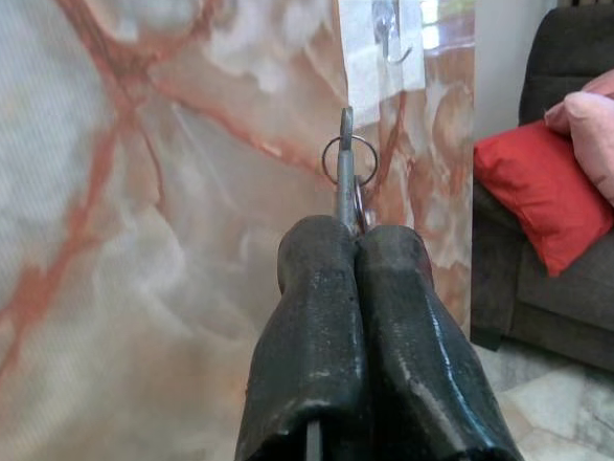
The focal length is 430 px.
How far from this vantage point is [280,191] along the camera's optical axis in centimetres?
21.9

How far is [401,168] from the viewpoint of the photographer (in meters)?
0.311

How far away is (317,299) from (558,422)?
3.815ft

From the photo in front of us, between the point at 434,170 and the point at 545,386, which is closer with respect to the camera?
the point at 434,170

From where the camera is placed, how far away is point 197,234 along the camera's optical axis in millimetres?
185

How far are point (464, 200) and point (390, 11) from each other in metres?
0.214

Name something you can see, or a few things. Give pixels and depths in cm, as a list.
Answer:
- key (346, 177): 14.5 cm

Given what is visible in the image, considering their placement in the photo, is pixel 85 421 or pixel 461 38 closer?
pixel 85 421

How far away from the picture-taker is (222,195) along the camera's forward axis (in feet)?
0.628

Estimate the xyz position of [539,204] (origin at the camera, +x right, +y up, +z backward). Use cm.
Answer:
(49.9, 5.6, -89.6)

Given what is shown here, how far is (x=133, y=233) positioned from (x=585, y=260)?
1.012 metres

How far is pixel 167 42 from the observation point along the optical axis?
160 millimetres

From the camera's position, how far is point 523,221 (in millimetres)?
933

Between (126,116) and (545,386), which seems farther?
(545,386)

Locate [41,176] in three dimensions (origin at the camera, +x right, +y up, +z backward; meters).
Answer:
(-0.085, 0.017, -0.136)

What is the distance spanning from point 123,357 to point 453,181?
12.51 inches

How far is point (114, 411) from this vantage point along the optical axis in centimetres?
16.8

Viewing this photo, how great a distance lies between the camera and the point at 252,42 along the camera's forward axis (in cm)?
19.1
